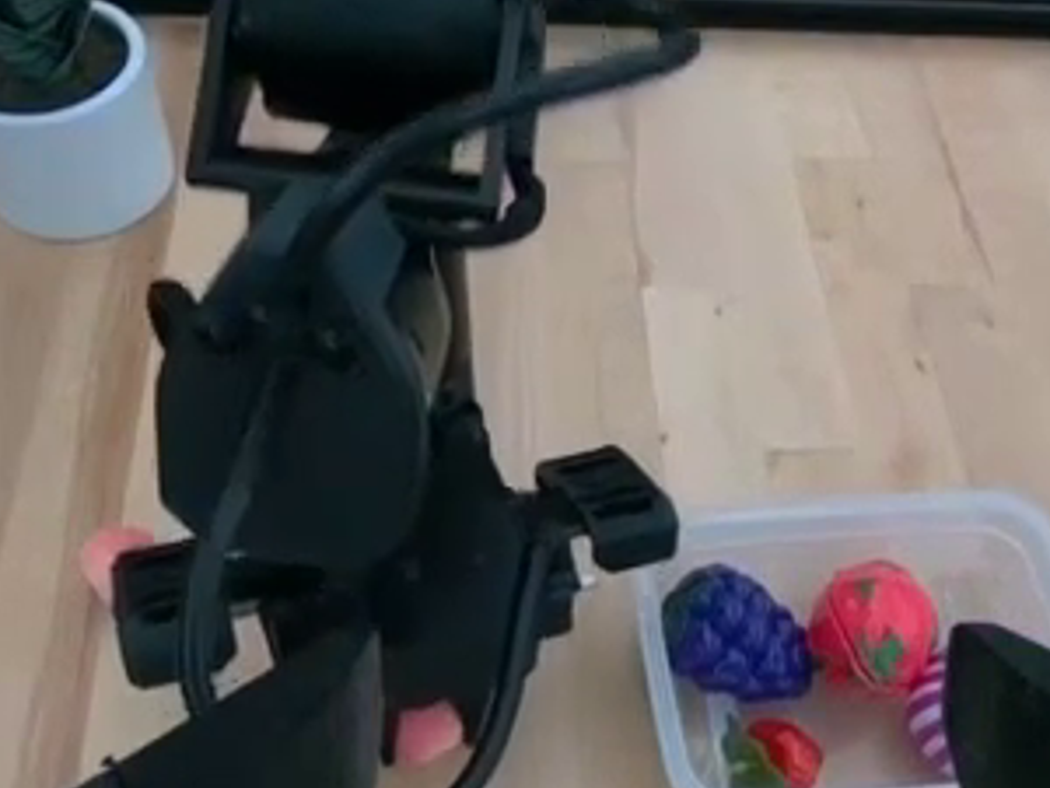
Please work out how wide the purple fruit @ x=729, y=628 is. In centimetres, please.
Answer: 5.2
